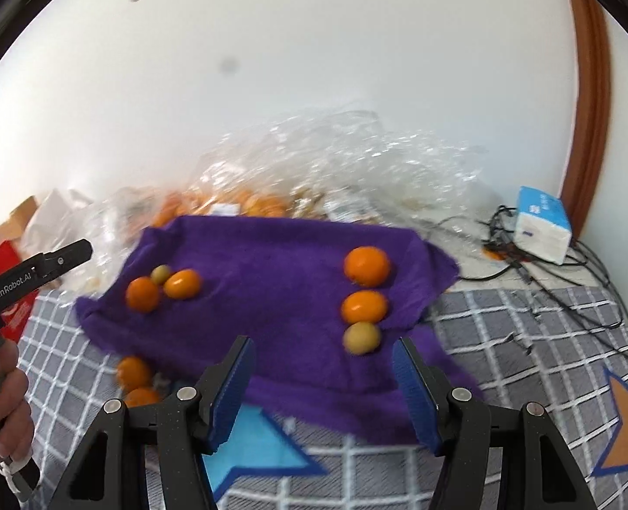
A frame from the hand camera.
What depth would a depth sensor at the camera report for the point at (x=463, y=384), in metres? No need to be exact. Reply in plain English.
Maybe 0.14 metres.
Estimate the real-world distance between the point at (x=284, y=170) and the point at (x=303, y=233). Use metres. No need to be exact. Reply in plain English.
About 0.13 metres.
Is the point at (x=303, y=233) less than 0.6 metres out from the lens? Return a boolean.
True
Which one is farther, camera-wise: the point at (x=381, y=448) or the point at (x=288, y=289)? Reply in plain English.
The more distant is the point at (x=288, y=289).
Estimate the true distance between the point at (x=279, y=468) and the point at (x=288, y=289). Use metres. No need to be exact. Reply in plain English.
Approximately 0.17 metres.
